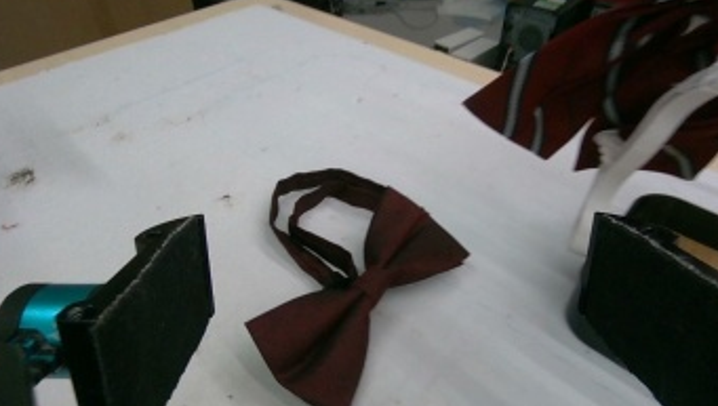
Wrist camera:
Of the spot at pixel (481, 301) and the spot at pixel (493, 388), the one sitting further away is the spot at pixel (481, 301).
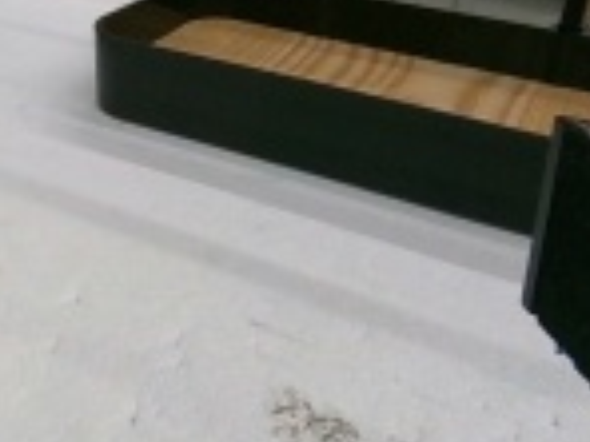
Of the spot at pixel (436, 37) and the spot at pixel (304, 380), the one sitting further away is the spot at pixel (436, 37).
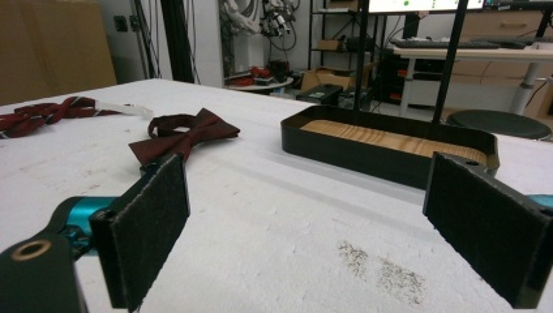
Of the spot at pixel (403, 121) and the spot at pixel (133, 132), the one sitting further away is the spot at pixel (133, 132).
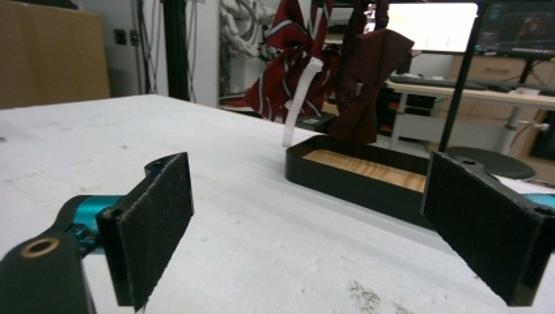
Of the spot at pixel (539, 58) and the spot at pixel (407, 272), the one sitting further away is the spot at pixel (539, 58).
